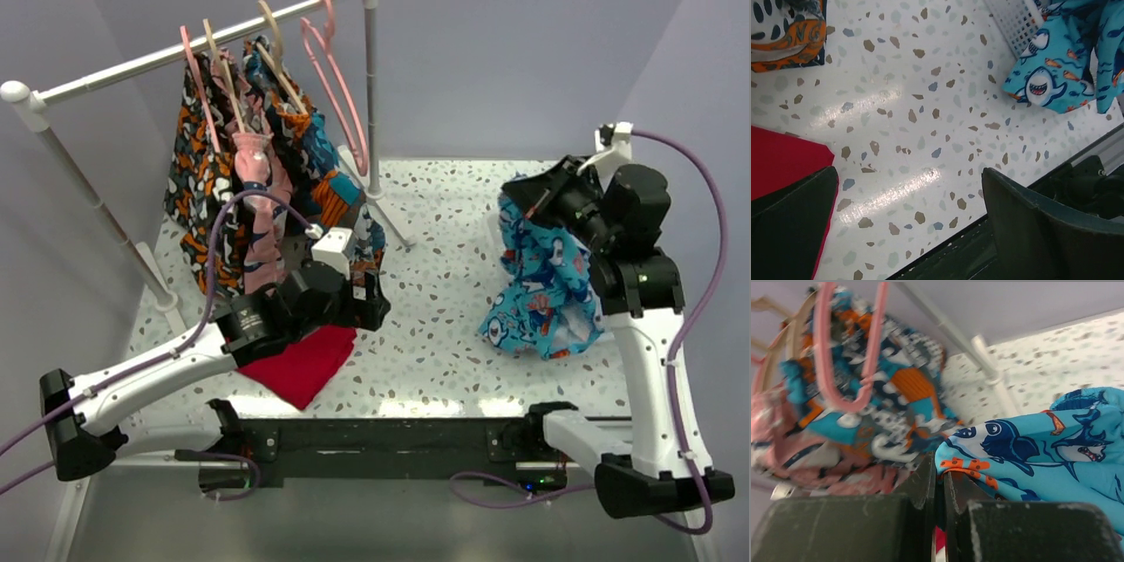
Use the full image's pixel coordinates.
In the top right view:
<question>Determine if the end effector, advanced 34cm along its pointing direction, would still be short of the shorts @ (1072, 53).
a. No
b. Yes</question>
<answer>a. No</answer>
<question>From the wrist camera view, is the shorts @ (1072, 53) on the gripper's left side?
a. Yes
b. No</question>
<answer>b. No</answer>
